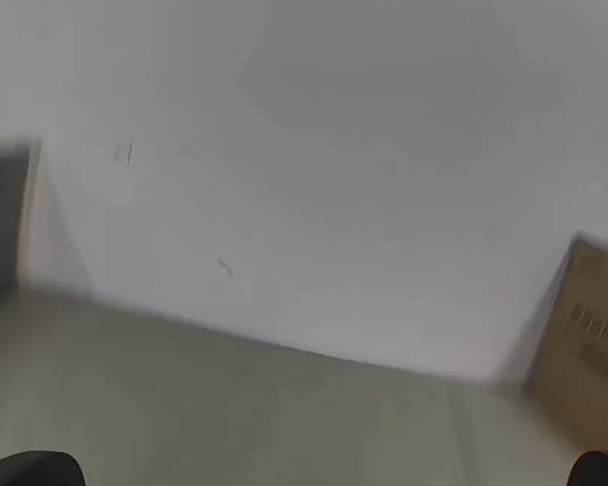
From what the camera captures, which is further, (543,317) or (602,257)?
(543,317)

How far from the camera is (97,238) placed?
1048mm

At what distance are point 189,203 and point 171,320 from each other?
31.3 centimetres

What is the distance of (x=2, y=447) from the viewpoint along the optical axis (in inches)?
20.70

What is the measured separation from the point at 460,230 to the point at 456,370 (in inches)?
15.14

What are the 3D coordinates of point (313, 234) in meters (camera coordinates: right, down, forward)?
(0.023, -0.021, 1.064)

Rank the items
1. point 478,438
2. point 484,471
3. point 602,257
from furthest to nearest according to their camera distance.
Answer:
point 602,257 > point 478,438 > point 484,471

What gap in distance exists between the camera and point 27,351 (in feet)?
2.777

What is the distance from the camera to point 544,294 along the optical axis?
1.114m

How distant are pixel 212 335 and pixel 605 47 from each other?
55.12 inches

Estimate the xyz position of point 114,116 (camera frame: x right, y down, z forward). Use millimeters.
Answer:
(-477, -320, 992)

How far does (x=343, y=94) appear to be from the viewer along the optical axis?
1000 millimetres

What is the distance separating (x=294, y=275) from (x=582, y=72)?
994mm

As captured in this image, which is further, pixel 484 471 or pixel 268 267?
pixel 268 267

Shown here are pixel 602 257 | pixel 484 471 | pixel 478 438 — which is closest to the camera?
pixel 484 471

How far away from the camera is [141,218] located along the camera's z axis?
104.2 cm

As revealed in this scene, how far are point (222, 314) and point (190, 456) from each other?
50.4 centimetres

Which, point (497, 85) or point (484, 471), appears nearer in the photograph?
point (484, 471)

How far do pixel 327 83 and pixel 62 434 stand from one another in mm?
926

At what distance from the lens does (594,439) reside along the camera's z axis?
30.58 inches

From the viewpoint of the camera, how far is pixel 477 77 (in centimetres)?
99.6

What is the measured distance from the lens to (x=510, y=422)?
81.0cm

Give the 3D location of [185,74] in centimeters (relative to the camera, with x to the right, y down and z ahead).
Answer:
(-29.1, -41.2, 98.0)
